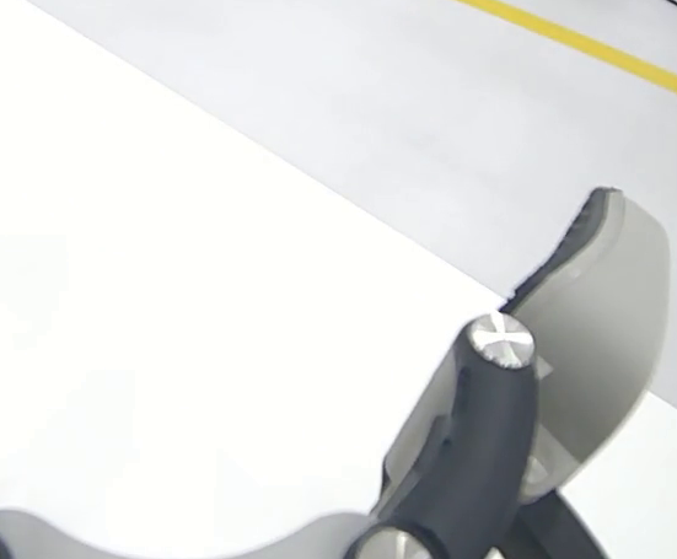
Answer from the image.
Has the spot at (81, 327) got more than 16 centimetres of space between it and the camera? Return a boolean.
True

Let me know whether the spot at (634, 11) is farther from the camera than 470 centimetres. Return a boolean.
False

How far back from the lens is the spot at (578, 359)? A rough figure will do.
9 centimetres or so.

How far does the spot at (673, 138) lie from the point of view of this shot? A rough figure will do.
Depth: 160 centimetres.

Which lies at the greater depth: the spot at (329, 445) or the spot at (281, 183)?
The spot at (281, 183) lies farther out.

Estimate how far the spot at (673, 138) lies from the spot at (634, 11) in the physical scene. A rough figure will do.
Estimated: 64 centimetres.

Tell me the distance between the camera and the spot at (417, 118). A rough figure will do.
Roughly 144 centimetres.

How far are the spot at (578, 359) and the spot at (81, 327) from each other? A rough figure will do.
Roughly 30 centimetres.

